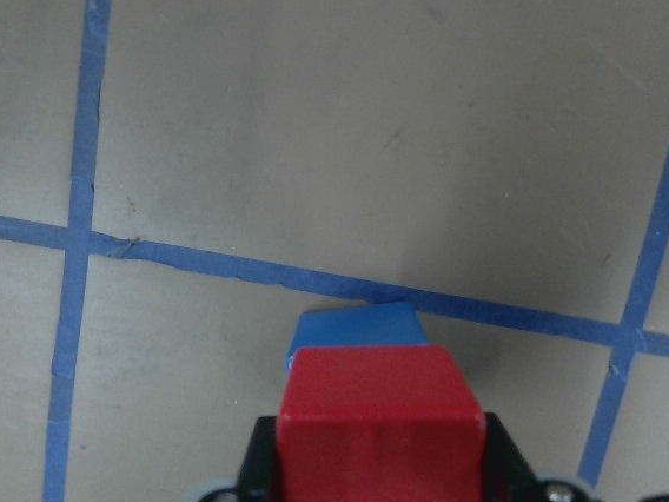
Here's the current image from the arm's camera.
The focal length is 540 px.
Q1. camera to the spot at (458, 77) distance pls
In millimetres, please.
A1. In camera coordinates, the spot at (458, 77) has a depth of 214 millimetres.

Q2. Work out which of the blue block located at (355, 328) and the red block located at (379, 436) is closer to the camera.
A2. Checking the blue block located at (355, 328) against the red block located at (379, 436), the one with less depth is the red block.

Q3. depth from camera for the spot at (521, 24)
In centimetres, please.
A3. In this image, the depth of the spot at (521, 24) is roughly 21.0 centimetres.

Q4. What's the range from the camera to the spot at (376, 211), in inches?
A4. From the lens, the spot at (376, 211) is about 8.9 inches away.

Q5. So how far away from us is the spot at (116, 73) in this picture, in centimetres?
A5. The spot at (116, 73) appears at a camera distance of 21.7 centimetres.

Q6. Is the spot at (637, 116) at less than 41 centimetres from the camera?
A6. Yes.

